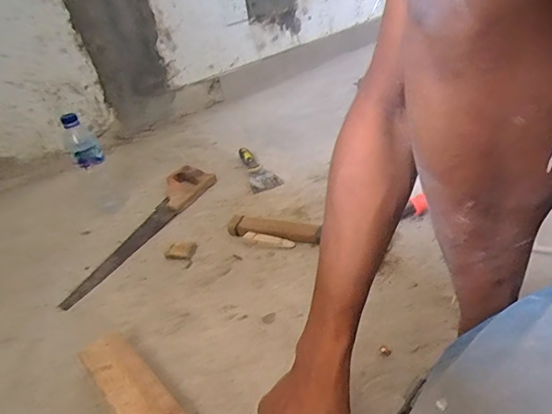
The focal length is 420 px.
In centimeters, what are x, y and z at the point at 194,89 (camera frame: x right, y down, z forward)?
(-26.3, -38.0, 137.1)

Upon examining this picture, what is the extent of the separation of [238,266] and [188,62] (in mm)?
839

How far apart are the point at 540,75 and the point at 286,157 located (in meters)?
0.874

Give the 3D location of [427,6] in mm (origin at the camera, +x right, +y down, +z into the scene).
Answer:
(70, -92, 191)

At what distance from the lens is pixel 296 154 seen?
1.085 meters

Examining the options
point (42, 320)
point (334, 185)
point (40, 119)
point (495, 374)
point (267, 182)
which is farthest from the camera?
point (40, 119)

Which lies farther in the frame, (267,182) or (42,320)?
(267,182)

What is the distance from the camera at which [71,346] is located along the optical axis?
2.073 ft

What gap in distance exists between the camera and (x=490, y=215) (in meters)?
0.282

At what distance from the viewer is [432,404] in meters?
0.270

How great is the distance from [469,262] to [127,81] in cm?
115.7

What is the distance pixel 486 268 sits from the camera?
0.330 meters

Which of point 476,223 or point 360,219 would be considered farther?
point 360,219

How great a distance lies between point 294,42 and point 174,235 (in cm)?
101.0

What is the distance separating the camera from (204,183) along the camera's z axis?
0.980m

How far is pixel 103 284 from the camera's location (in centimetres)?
74.9

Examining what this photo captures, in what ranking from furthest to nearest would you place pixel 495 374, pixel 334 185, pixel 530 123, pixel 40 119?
pixel 40 119 → pixel 334 185 → pixel 495 374 → pixel 530 123

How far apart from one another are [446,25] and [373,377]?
442 mm

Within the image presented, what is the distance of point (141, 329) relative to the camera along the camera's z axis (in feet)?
2.091

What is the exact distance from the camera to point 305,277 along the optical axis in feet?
2.237

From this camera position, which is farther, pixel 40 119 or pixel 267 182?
pixel 40 119

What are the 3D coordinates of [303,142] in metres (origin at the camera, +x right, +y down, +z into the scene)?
(0.077, -0.179, 1.169)

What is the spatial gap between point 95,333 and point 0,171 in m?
0.662
